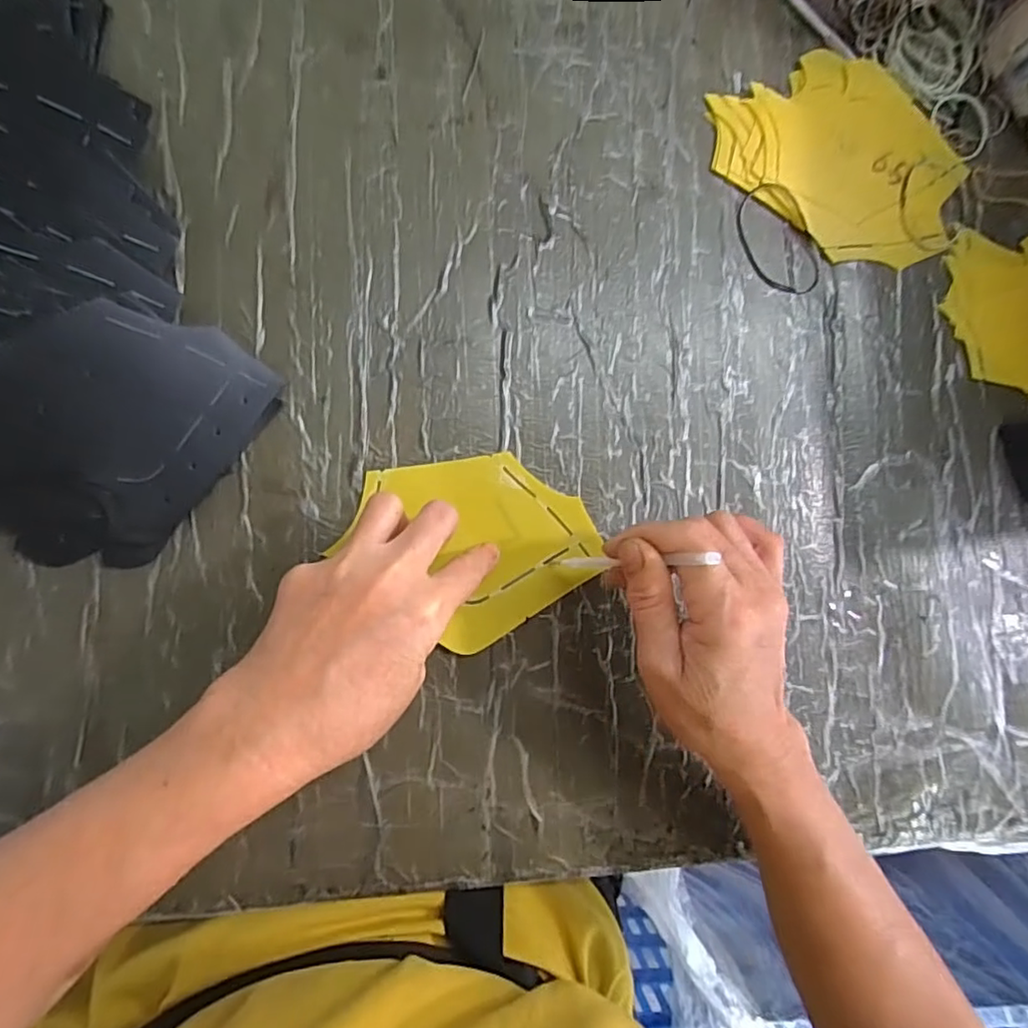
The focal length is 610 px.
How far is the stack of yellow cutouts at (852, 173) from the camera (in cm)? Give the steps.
Endpoints: (706, 94), (924, 260)
True size ≈ 17.2 cm
Size in the image = √((924 − 706)² + (260 − 94)²) = 274 px
Depth = focal length × true size ÷ size in the image = 610 × 17.2 ÷ 274 = 38.3 cm
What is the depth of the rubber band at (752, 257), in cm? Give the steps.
Endpoints: (744, 192), (806, 294)
True size ≈ 7.4 cm
Size in the image = √((806 − 744)² + (294 − 192)²) = 119 px
Depth = focal length × true size ÷ size in the image = 610 × 7.4 ÷ 119 = 37.9 cm
